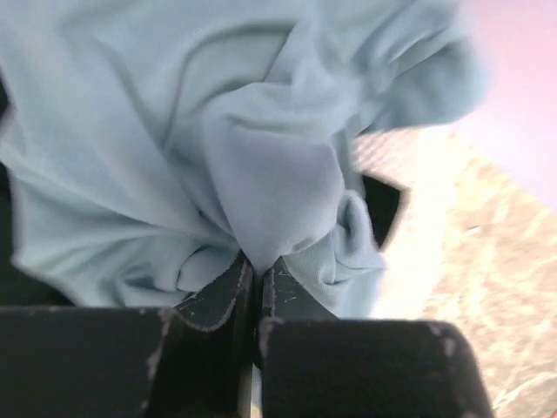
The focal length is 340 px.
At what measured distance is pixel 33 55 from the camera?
164 mm

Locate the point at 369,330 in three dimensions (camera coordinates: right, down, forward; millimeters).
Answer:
(9, 12, 33)

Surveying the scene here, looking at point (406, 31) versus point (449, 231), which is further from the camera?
point (449, 231)

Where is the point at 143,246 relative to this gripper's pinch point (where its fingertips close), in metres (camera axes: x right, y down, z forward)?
(-0.069, 0.002, 0.042)

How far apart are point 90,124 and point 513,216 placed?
51.8 centimetres

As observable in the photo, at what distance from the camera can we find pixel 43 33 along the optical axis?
0.166m

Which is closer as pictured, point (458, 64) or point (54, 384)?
point (54, 384)

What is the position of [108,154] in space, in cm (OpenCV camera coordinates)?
(-8.7, -2.9, 17.5)

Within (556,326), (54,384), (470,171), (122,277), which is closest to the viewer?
(54,384)

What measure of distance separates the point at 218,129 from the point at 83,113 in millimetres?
68

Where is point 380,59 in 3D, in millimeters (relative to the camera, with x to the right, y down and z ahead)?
(76, -111, 248)

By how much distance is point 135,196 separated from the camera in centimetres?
17.7

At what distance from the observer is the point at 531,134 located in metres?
0.361

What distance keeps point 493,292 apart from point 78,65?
538 mm

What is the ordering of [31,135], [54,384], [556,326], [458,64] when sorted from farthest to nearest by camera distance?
[556,326], [458,64], [31,135], [54,384]

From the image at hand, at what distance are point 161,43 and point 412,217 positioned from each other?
22.2cm

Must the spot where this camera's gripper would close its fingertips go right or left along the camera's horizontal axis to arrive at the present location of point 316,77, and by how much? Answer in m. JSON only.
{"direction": "right", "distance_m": 0.032}

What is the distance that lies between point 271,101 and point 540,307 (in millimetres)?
560

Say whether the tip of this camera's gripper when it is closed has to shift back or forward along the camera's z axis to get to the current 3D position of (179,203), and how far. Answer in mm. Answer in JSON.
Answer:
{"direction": "forward", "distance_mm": 37}

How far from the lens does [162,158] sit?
189 mm

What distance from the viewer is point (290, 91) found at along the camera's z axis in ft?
0.696

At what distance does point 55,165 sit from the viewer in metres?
0.171

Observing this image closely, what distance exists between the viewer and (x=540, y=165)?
0.403m

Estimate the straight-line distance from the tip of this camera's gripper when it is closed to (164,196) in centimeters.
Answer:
6.9

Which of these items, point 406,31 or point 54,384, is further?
point 406,31

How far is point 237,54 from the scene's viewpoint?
21.3 centimetres

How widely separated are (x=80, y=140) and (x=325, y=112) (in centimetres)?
14.5
